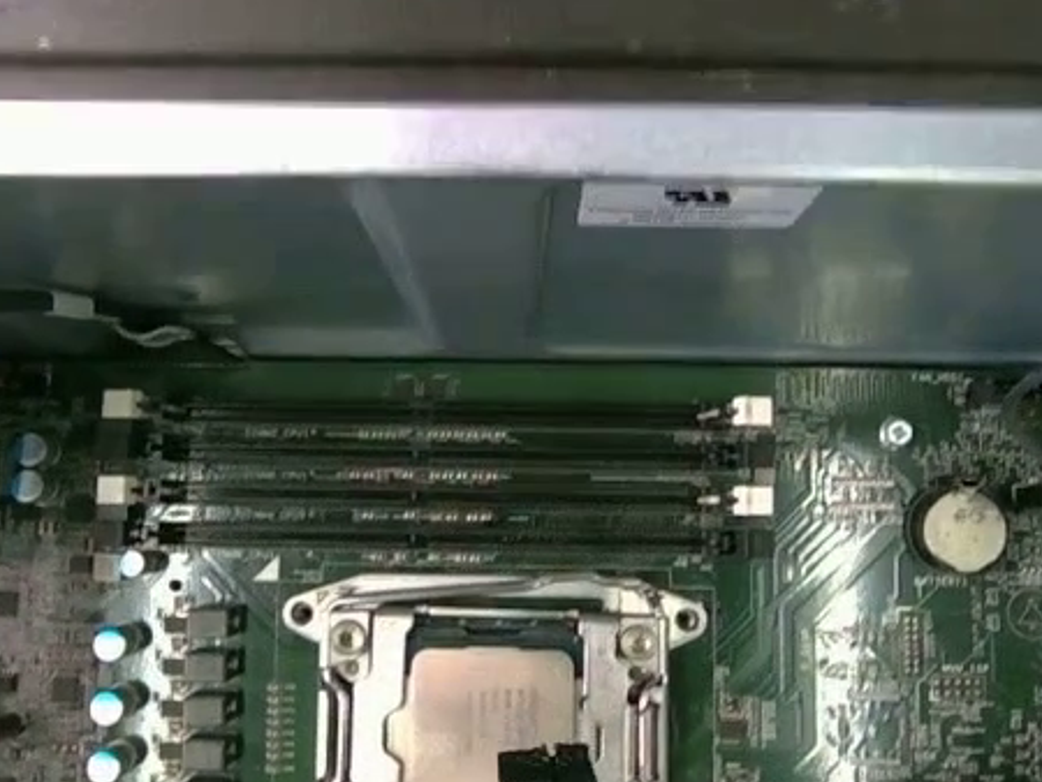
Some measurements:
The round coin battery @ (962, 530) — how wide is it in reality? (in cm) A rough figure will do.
Looks like 2 centimeters.
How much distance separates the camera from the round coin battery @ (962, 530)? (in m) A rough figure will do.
Depth: 0.22 meters.
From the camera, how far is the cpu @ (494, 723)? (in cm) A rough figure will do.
About 21 centimeters from the camera.
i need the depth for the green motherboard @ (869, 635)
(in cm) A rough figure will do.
Looks like 22 centimeters.
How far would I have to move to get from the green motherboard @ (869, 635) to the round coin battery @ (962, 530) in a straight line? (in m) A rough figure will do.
I get 0.03 meters.
